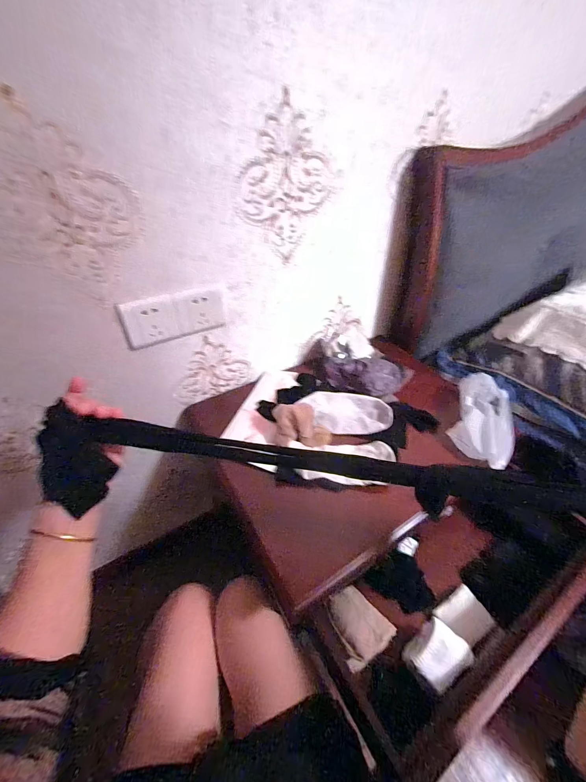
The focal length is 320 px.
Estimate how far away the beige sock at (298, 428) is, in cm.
60.3
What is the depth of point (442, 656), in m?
0.442
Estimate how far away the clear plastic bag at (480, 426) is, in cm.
63.6
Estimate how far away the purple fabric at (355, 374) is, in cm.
70.5
